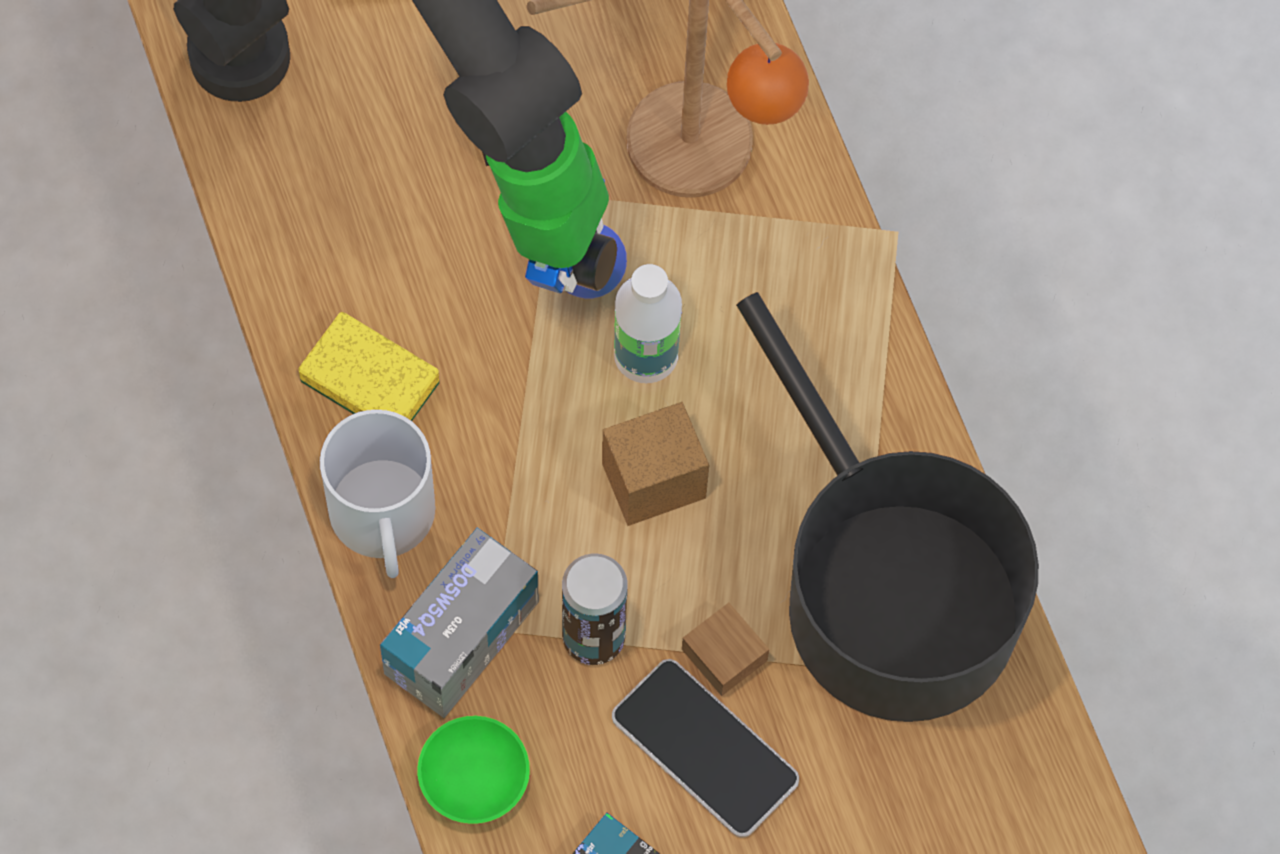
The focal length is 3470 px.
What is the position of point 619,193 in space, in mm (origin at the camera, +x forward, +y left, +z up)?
(3073, 18, 207)

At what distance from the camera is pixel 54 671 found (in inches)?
142.42

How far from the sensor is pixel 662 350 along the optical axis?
294.2 centimetres

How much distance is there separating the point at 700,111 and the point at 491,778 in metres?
0.617

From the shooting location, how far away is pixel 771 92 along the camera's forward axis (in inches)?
109.26

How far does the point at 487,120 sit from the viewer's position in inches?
97.90

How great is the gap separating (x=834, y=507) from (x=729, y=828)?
283mm

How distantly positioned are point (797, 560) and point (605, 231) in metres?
0.345

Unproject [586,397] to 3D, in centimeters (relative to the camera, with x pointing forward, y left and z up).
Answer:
(299.4, 4.6, 2.5)

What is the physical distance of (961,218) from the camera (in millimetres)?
3837

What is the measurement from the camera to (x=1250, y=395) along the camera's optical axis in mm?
3762

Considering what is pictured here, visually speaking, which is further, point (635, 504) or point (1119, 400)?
point (1119, 400)

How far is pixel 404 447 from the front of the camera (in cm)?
292.6

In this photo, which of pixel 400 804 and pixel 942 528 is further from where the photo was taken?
pixel 400 804

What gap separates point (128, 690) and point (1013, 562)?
1115mm

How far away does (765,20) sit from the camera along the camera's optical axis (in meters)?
3.142

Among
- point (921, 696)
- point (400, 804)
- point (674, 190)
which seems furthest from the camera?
point (400, 804)
